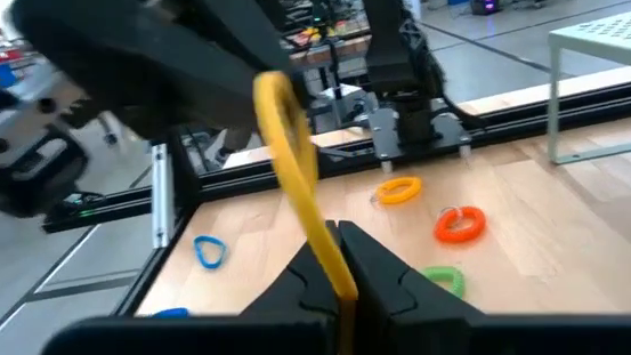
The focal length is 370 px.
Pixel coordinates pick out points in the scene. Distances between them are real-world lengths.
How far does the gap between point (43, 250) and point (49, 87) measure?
113.29 inches

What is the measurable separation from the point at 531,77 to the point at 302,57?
2084mm

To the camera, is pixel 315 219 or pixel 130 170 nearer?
pixel 315 219

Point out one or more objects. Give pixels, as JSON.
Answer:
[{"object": "band", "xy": [285, 113]}]

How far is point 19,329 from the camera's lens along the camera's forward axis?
1.734 metres

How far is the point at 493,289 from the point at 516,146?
261 mm

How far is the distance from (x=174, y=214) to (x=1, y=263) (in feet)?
8.726

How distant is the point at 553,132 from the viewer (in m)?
0.428

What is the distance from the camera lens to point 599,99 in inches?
20.44

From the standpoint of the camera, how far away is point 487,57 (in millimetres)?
3554

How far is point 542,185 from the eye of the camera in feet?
1.351

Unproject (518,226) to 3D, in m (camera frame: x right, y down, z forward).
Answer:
(0.197, 0.048, 0.365)

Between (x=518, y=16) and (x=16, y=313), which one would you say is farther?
(x=518, y=16)

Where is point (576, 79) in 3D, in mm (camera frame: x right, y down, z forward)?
(442, -166, 636)

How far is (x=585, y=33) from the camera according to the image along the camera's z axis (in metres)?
0.346

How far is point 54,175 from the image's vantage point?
0.145 m

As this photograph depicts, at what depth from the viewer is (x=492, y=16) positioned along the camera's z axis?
477.1 centimetres

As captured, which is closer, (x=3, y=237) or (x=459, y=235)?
(x=459, y=235)
